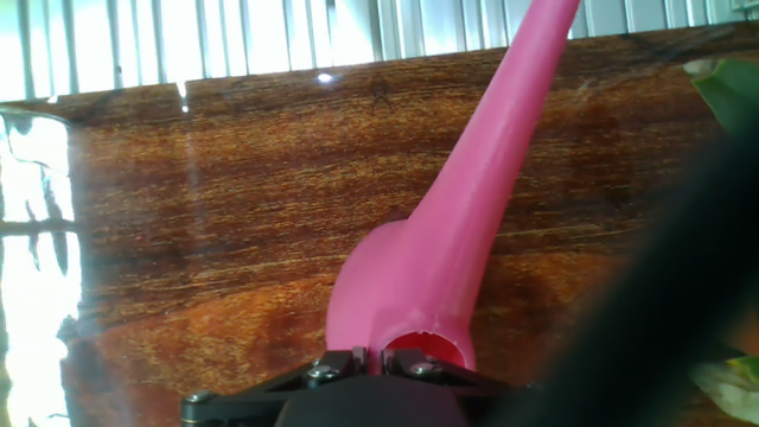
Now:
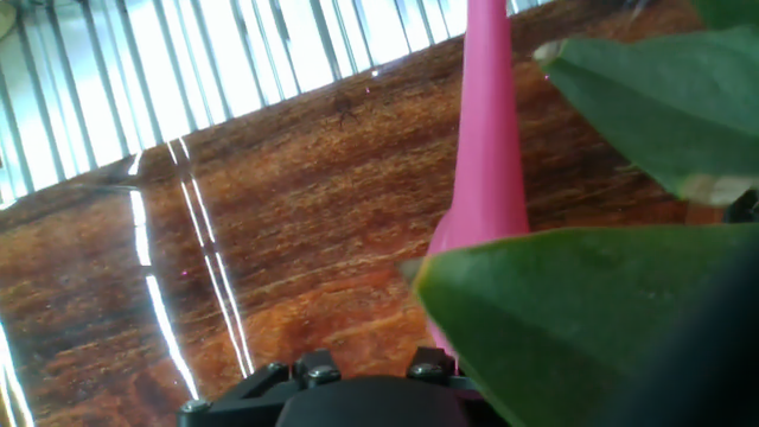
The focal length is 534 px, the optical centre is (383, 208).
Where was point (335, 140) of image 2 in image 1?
[363, 123]
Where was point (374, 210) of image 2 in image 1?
[390, 206]
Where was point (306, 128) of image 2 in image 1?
[334, 104]
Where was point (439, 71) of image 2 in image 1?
[484, 78]
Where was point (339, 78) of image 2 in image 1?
[381, 60]
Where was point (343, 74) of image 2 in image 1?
[385, 56]
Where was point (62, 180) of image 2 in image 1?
[30, 98]
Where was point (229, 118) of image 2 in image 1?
[249, 73]
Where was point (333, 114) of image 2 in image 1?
[367, 96]
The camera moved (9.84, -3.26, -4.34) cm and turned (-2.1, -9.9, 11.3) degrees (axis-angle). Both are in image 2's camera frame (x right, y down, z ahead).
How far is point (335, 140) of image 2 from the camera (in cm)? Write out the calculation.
In image 1: (363, 123)
Lens distortion: small
Corrected for the turn = (363, 123) rotated by (2.1, 9.9, -11.3) degrees = (437, 99)
Shift in x = 437 − 335 = 102 px
Pixels from centre = 437 − 383 = 54 px
Depth = (focal length × move right − pixels from centre × move ahead) ÷ shift = (534 × 9.84 − 54 × (-4.34)) ÷ 102 = (5254.56 − (-234.36)) ÷ 102 = 5488.92 ÷ 102 = 53.8 cm
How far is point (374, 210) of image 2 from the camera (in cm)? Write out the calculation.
In image 1: (390, 206)
Lens distortion: small
Corrected for the turn = (390, 206) rotated by (2.1, 9.9, -11.3) degrees = (480, 176)
Shift in x = 480 − 374 = 106 px
Pixels from centre = 480 − 383 = 97 px
Depth = (focal length × move right − pixels from centre × move ahead) ÷ shift = (534 × 9.84 − 97 × (-4.34)) ÷ 106 = (5254.56 − (-420.98)) ÷ 106 = 5675.54 ÷ 106 = 53.5 cm
